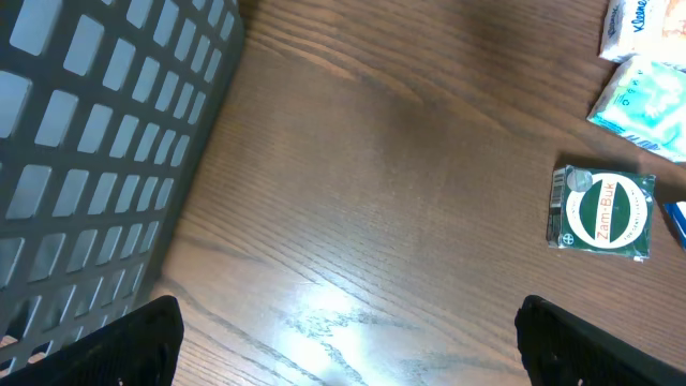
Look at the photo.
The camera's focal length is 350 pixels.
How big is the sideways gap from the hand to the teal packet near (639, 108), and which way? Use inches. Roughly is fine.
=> Right 9 inches.
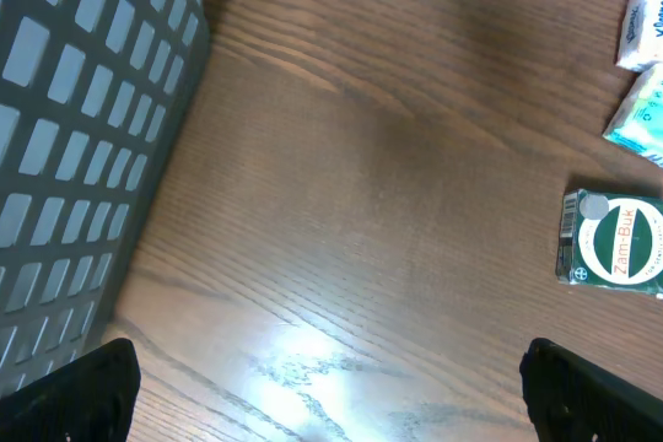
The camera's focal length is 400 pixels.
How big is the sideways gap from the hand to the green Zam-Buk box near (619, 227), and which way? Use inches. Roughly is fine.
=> Right 8 inches.
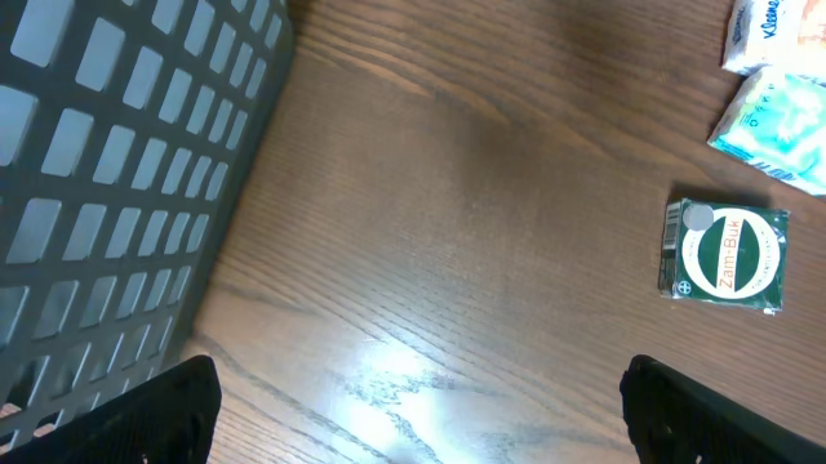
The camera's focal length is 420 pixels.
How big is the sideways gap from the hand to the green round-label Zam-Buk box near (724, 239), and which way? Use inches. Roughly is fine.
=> Right 8 inches.
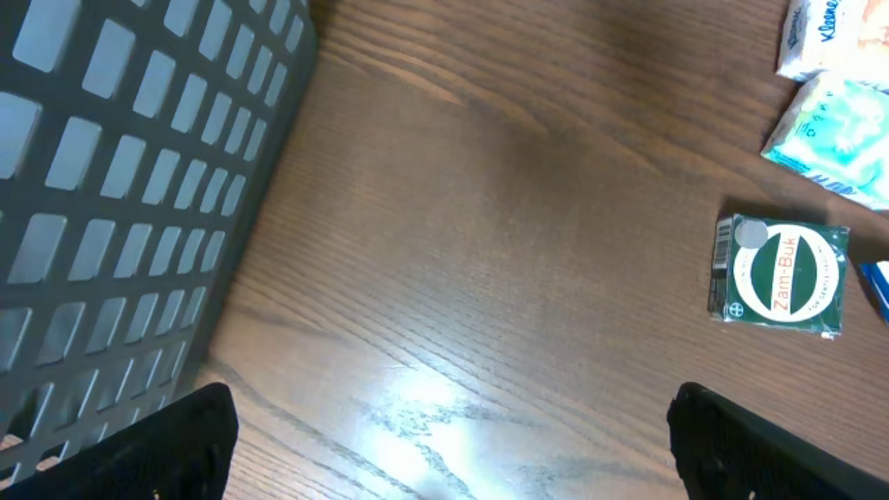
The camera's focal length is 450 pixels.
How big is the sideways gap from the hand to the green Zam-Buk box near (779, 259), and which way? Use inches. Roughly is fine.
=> Right 8 inches.
